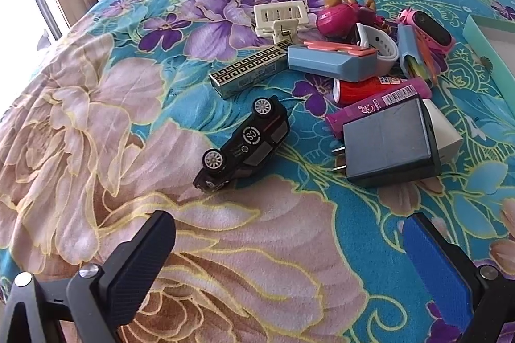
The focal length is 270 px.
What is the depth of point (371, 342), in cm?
10.7
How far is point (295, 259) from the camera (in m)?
0.139
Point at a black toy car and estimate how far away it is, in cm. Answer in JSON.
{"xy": [263, 131], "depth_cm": 16.1}
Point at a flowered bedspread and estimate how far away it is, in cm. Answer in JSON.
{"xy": [287, 287], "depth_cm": 13.0}
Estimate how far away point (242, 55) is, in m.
0.249
